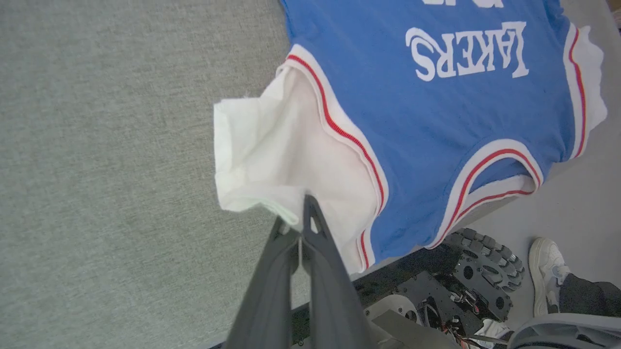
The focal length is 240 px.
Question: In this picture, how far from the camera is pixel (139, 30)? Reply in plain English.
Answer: 13.1 cm, roughly.

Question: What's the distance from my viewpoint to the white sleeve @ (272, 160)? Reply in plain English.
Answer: About 13.6 cm.

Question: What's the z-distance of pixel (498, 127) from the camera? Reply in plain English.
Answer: Close to 22.3 cm.

